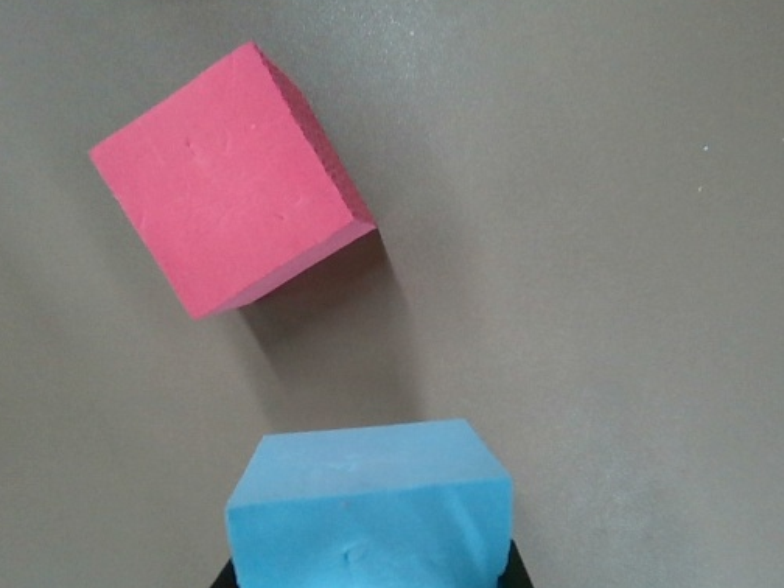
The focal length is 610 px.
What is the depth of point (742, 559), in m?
0.26
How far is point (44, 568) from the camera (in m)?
0.28
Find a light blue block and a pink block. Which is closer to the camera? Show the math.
Light blue block: at (369, 532), depth: about 12.9 cm
Pink block: at (227, 178), depth: about 18.2 cm
Depths: 12.9 < 18.2
Answer: light blue block
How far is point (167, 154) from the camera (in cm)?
18.2
